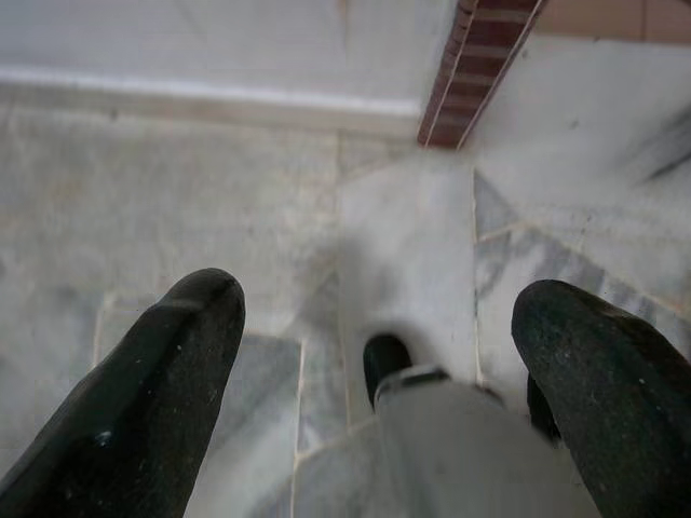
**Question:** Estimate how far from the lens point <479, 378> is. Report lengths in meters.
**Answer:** 0.660

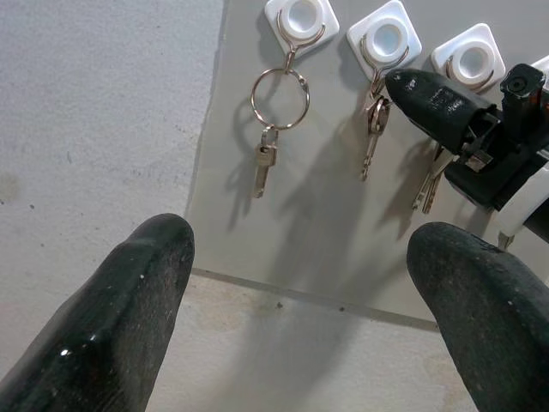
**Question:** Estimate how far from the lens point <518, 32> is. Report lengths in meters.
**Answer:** 0.239

